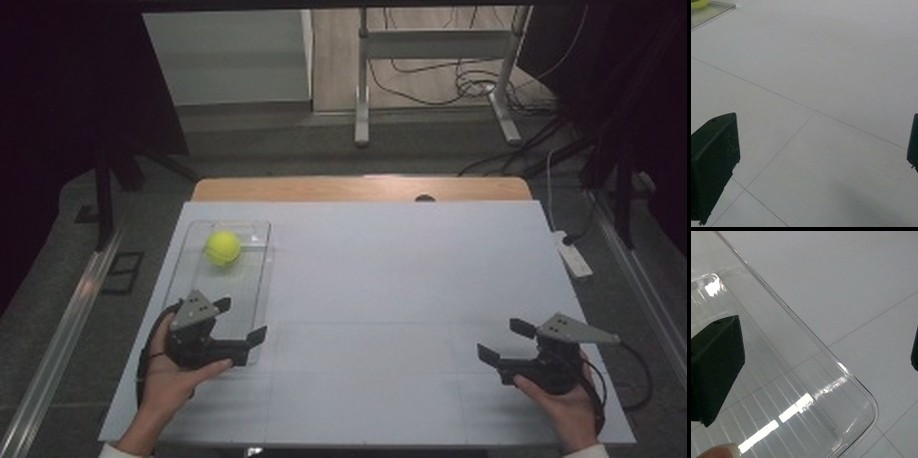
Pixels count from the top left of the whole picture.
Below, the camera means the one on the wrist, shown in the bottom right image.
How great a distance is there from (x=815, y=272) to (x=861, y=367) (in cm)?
15.5

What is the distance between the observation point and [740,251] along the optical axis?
30.5 cm

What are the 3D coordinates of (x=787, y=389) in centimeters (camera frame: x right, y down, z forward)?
(-1.5, 3.9, 17.7)

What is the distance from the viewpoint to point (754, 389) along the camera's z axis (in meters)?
0.176

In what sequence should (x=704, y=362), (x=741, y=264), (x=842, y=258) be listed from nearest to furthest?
(x=704, y=362)
(x=741, y=264)
(x=842, y=258)

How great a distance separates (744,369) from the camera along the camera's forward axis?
18.7 cm

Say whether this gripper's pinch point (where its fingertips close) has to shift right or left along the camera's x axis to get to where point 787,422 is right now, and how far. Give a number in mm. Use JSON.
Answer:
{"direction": "left", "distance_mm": 23}

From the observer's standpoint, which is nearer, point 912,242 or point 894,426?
point 894,426

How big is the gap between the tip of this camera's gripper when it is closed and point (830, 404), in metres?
0.085

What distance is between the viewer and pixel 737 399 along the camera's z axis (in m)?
0.170

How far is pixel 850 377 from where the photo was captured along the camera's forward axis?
0.615ft

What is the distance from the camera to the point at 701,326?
0.215m

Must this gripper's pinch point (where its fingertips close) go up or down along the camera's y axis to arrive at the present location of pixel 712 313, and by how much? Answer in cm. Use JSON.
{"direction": "up", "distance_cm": 2.9}

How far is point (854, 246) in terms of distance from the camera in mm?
329

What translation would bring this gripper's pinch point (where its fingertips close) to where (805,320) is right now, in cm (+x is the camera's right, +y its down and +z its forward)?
(-0.8, -2.2, 12.0)

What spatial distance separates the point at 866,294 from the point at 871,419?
160 millimetres

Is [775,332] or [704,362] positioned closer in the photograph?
[704,362]

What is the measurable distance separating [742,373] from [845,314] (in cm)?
12.9

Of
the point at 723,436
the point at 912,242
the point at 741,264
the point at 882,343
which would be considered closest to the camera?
the point at 723,436

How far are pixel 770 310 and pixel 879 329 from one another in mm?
123

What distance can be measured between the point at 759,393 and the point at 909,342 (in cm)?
16.3

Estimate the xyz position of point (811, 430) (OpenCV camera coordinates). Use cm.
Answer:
(0.6, 6.6, 15.8)

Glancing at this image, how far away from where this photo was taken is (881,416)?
0.167 m

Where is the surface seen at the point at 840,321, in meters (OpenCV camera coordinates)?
(0.041, -0.026, 0.229)

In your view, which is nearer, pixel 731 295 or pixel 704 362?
pixel 704 362

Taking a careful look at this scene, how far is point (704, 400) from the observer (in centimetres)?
7.2

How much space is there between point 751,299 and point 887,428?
0.634 feet
